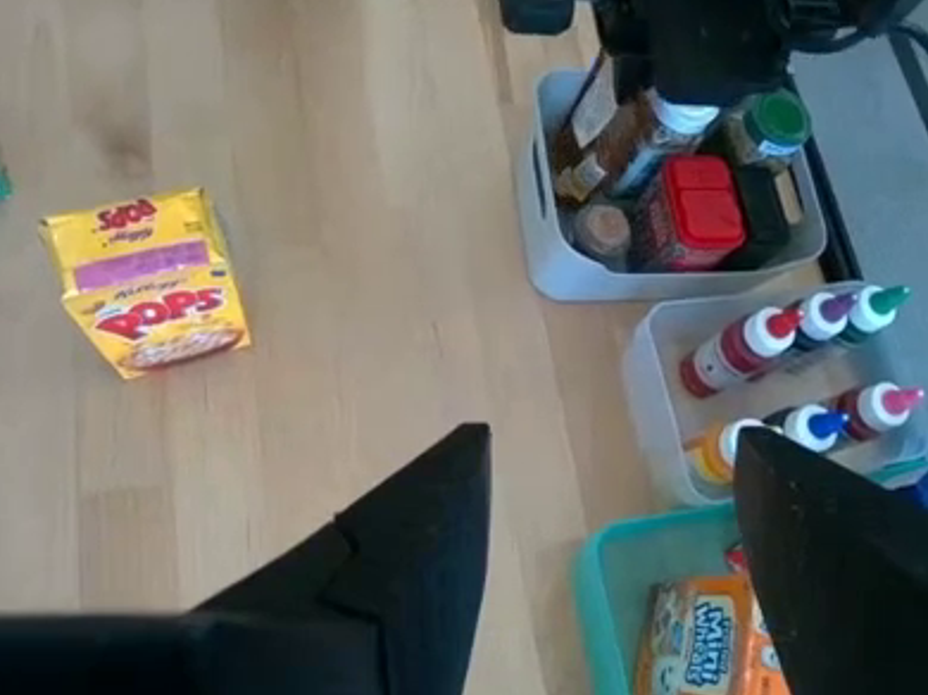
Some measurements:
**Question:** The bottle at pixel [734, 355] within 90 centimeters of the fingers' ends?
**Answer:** yes

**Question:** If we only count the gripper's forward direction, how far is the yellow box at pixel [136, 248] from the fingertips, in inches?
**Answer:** 9.3 inches

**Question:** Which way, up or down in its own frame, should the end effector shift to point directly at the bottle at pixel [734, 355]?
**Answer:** down

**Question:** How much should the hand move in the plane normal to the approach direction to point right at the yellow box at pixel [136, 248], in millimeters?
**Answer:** 194 millimeters left, 31 millimeters down

